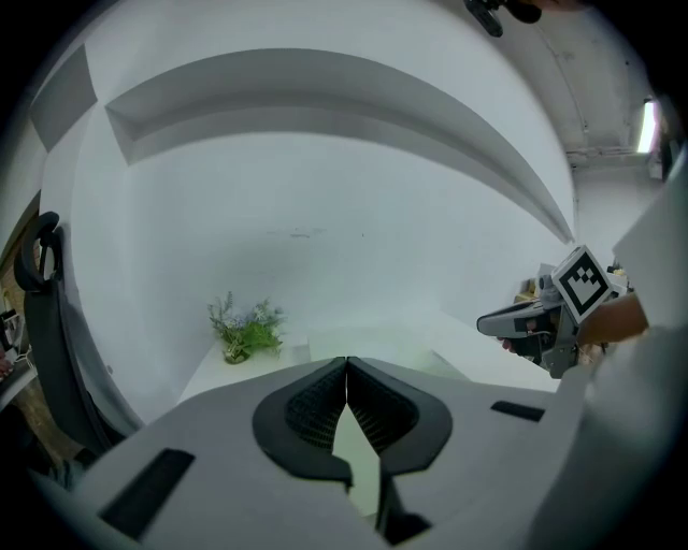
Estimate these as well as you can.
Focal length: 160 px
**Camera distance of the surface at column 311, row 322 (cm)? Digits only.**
46.3

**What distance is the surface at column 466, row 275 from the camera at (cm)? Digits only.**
60.7

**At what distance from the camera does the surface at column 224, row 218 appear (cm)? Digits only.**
34.5

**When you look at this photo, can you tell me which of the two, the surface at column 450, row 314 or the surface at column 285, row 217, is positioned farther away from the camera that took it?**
surface at column 450, row 314

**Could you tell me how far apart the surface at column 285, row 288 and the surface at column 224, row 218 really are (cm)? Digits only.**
24.4

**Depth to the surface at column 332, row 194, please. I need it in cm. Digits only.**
40.6

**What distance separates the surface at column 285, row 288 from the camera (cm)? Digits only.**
42.3

